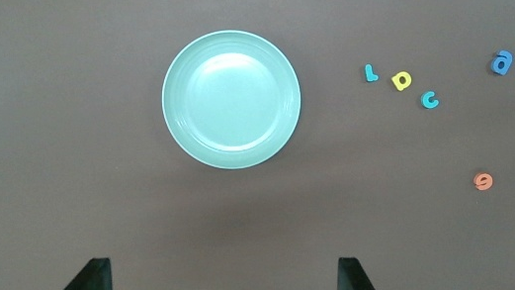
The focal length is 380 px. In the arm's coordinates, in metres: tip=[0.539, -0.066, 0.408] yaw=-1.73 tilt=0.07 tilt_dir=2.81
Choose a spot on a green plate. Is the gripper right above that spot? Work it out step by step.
Green plate: at (230, 94)
Spot straight below the gripper: (246, 121)
Error right in the image ≈ -0.022 m
Error up in the image ≈ 0.040 m
Image right, in the arm's axes = (cos(yaw), sin(yaw)) = (cos(-1.73), sin(-1.73)) = (-0.159, -0.987)
Image up, in the arm's axes = (-sin(yaw), cos(yaw)) = (0.987, -0.159)
Move = error right × image right + error up × image up = -0.022 × (-0.159, -0.987) + 0.040 × (0.987, -0.159) = (0.043, 0.015) m
New position = tip + move = (0.539, -0.066) + (0.043, 0.015) = (0.582, -0.051) m
Length of the move = √(0.043² + 0.015²) = 0.046 m
Lined up (within 0.02 m)? 0.046 ≥ 0.02, so no
